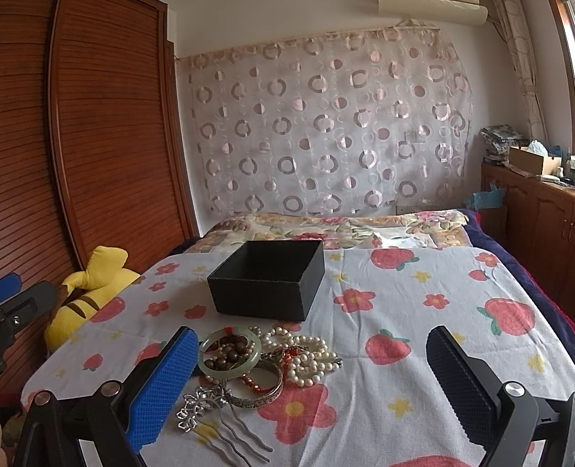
### Measure point [120, 269] to point [124, 94], straight line. I need it in millimeters. Roughly is fine. Tell me briefly.
roughly 778 mm

### From this vantage point, how far off is point [490, 324] in millimeters? Roughly is fine. Tell me briefly.
Approximately 252 mm.

### Checking: how far is point [194, 385] from my camera right now in millimeters? Roughly is fine. Tell me briefly.
Point [194, 385] sits about 250 mm away.

### At what distance from the camera does point [139, 334] appear in millimeters? Roughly is fine. Tell me briefly.
About 342 mm.

### What's the z-distance of point [124, 94] from the camera in millimeters? Roughly is fine. Tell me briefly.
I'd estimate 966 mm.

### How much farther from the camera is point [120, 269] than point [111, 432] in millimeters? Roughly is fine. Tell me briefly.
The gap is 694 mm.

